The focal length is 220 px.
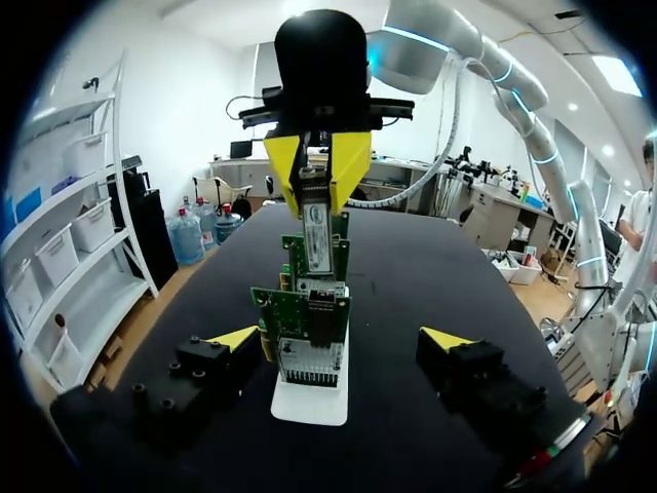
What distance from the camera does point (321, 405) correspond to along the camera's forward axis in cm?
18.7

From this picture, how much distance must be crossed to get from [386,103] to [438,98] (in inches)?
123.55

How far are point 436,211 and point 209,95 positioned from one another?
10.805 ft

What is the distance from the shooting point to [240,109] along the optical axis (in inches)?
97.09

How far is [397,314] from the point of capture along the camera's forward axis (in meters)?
0.320

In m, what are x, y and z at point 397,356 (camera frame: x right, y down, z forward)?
(0.077, 0.138, 0.251)

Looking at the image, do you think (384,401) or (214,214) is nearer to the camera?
(384,401)

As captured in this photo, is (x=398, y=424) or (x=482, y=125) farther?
(x=482, y=125)

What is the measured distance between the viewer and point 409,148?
102.29 inches

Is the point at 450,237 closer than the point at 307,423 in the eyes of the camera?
No

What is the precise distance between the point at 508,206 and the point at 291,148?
2137 millimetres

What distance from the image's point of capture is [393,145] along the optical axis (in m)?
2.616

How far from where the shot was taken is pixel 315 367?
16.3cm

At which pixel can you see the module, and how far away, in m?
(316, 234), 0.120 m

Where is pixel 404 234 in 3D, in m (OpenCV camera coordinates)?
(0.182, -0.046, 0.575)

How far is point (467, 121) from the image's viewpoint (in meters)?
2.239

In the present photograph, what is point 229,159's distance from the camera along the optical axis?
2232 mm

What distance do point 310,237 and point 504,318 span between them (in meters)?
0.397
